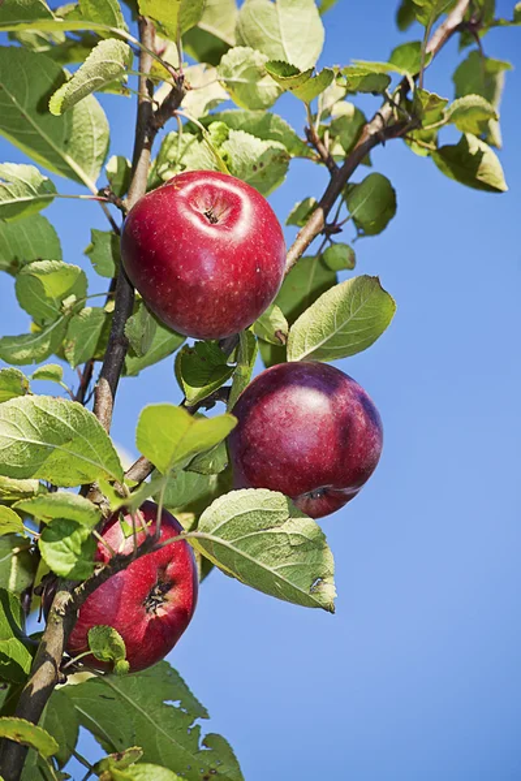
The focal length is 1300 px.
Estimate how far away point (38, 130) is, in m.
0.657
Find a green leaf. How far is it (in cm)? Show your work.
Pixel: (154, 721)
Edge pixels: (67, 686), (241, 773)
Apparent size = sqrt((241 - 67)^2 + (773 - 686)^2) = 195 px
True size: about 9.1 cm
Distance = focal length * true size / apparent size = 1300 * 9.1 / 195 = 60.7 cm
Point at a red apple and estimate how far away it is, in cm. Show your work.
Pixel: (142, 594)
Edge pixels: (103, 667), (169, 514)
Apparent size = sqrt((169 - 103)^2 + (667 - 514)^2) = 167 px
True size: about 7.4 cm
Distance = focal length * true size / apparent size = 1300 * 7.4 / 167 = 57.6 cm
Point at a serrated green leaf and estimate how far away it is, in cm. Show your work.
Pixel: (268, 547)
Edge pixels: (209, 508), (334, 590)
Apparent size = sqrt((334 - 209)^2 + (590 - 508)^2) = 149 px
True size: about 6.2 cm
Distance = focal length * true size / apparent size = 1300 * 6.2 / 149 = 54.1 cm
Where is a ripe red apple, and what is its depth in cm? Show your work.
Pixel: (205, 253)
Edge pixels: (162, 185), (249, 324)
Apparent size = sqrt((249 - 162)^2 + (324 - 185)^2) = 164 px
True size: about 7.2 cm
Distance = focal length * true size / apparent size = 1300 * 7.2 / 164 = 57.1 cm
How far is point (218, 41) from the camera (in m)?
0.794
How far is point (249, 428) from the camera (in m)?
0.619
